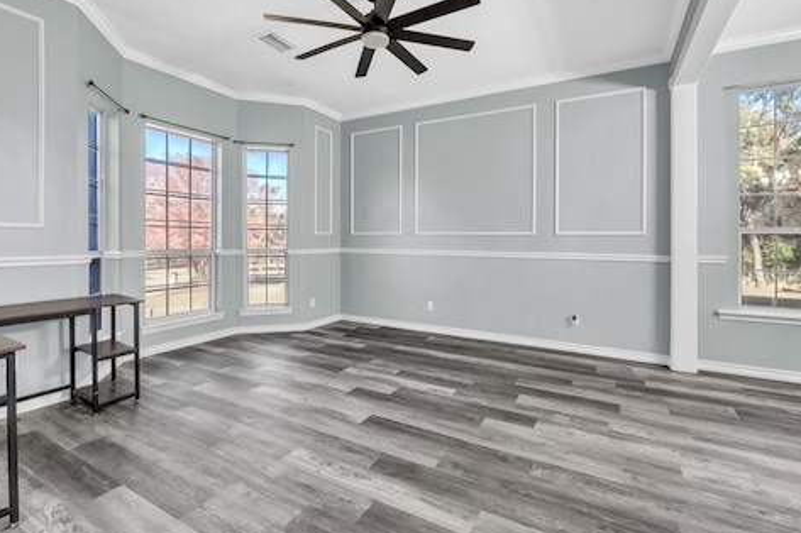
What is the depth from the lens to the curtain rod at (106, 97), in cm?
329.7
